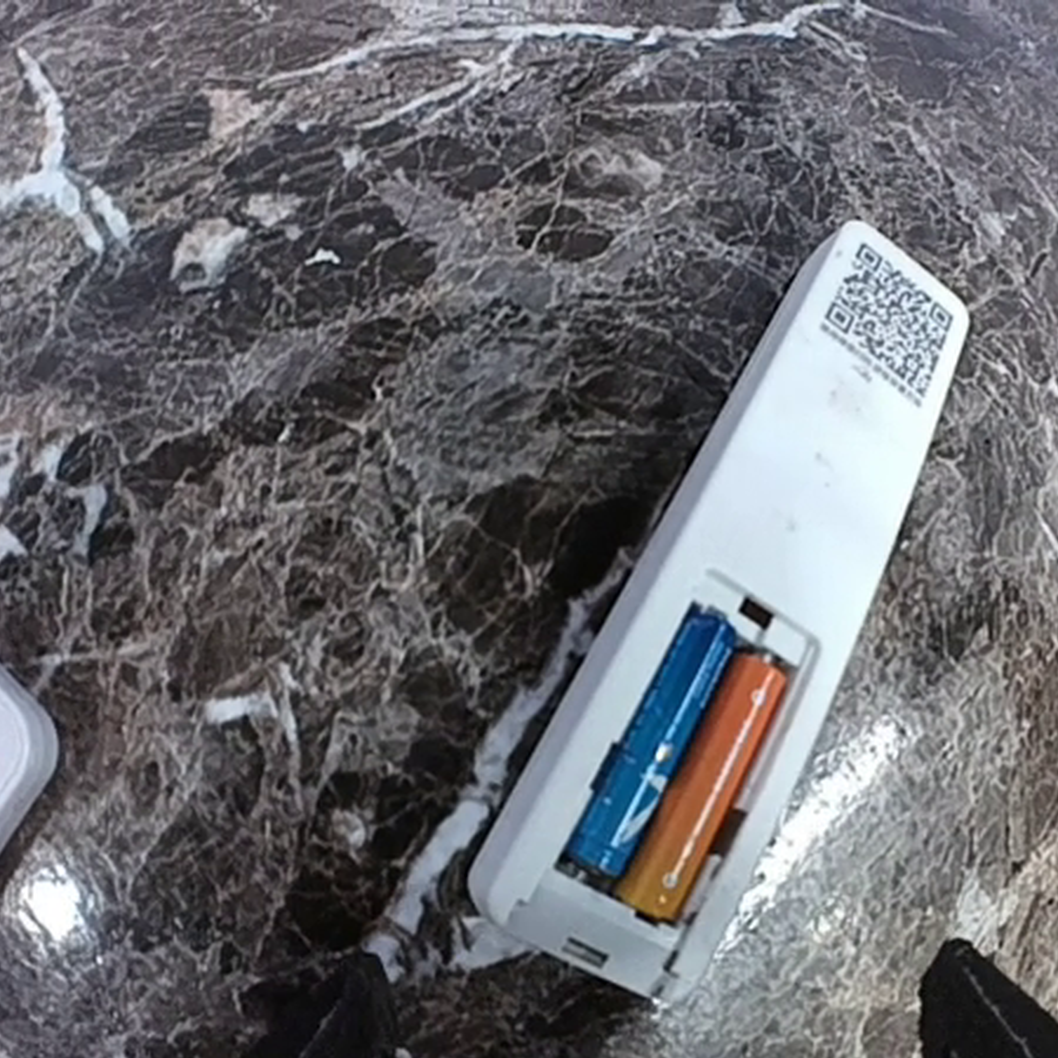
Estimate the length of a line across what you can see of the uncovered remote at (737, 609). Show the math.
Physical span ≈ 3.8 cm
Opposite edges: (641, 557), (843, 667)
Span in the image = √((843 − 641)² + (667 − 557)²) = 230 px
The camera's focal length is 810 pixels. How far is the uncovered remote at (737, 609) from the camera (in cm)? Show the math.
Distance from the camera = focal length × physical span / span in the image = 810 × 3.8 / 230 = 13.4 cm
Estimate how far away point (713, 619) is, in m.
0.121
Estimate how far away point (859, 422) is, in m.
0.139
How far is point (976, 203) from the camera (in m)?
0.206
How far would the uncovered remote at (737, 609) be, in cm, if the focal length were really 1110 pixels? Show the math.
Distance from the camera = focal length × physical span / span in the image = 1110 × 3.8 / 230 = 18.3 cm
